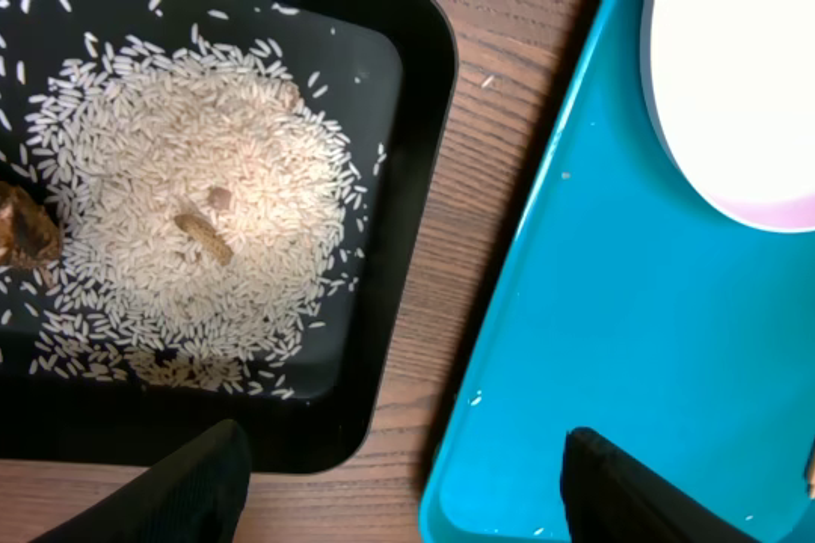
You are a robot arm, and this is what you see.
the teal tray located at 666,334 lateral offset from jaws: 14.3 cm right
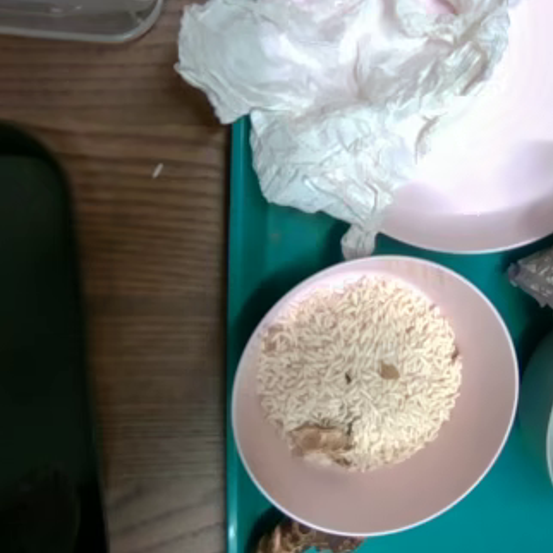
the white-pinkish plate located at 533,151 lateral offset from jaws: 9.0 cm right
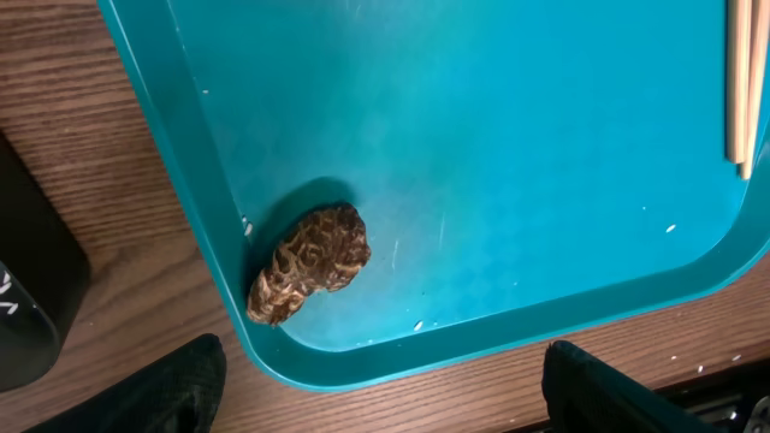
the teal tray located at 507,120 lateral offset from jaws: 5.6 cm right
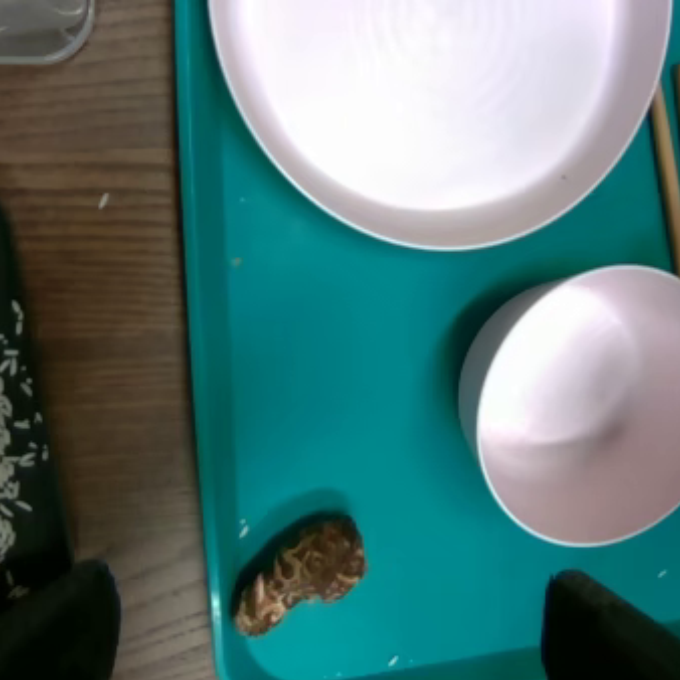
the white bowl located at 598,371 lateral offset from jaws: 13.1 cm right
